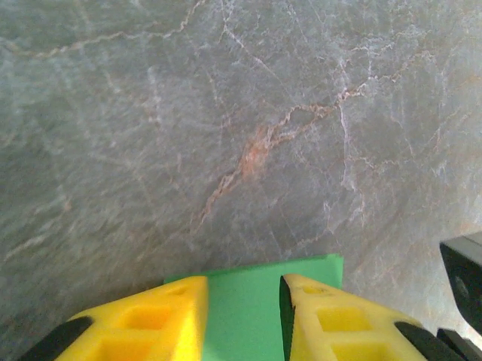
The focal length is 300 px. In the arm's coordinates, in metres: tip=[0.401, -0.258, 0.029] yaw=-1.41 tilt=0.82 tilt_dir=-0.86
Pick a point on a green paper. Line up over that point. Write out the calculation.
Green paper: pixel (243, 330)
Where the gripper would land: (218, 280)
Offset right in the image ≈ 0.011 m
Offset up in the image ≈ -0.023 m
Image right, in the arm's axes = (cos(yaw), sin(yaw)) = (cos(-1.41), sin(-1.41)) = (0.160, -0.987)
Image up, in the arm's axes = (-sin(yaw), cos(yaw)) = (0.987, 0.160)
Move = offset right × image right + offset up × image up = 0.011 × (0.160, -0.987) + (-0.023) × (0.987, 0.160) = (-0.021, -0.015) m
New position = tip + move = (0.401, -0.258) + (-0.021, -0.015) = (0.380, -0.273) m
Length of the move = √((-0.021)² + (-0.015)²) = 0.026 m
Lined up before moving (within 0.02 m)? 0.026 ≥ 0.02, so no
